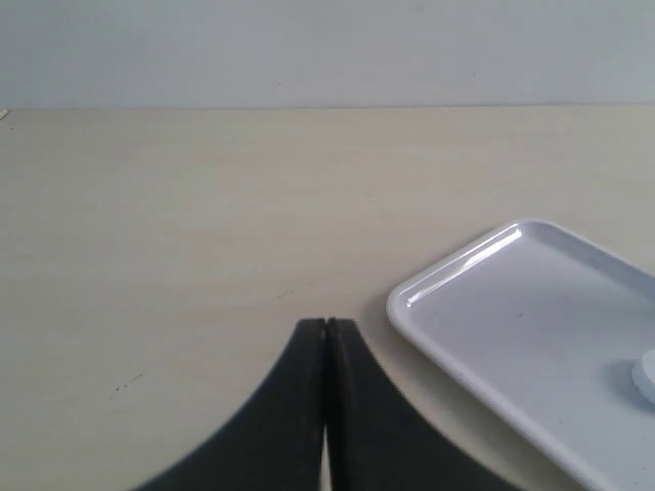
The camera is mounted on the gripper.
**Question:** Depth reading at the spot at pixel 461,357 (cm)? Reply in plain English.
**Answer:** It's about 33.1 centimetres away.

**Question:** Distance of the tray located at 492,307 from camera < 80 centimetres? Return a boolean. If something is missing from the image, reply "unknown".
**Answer:** true

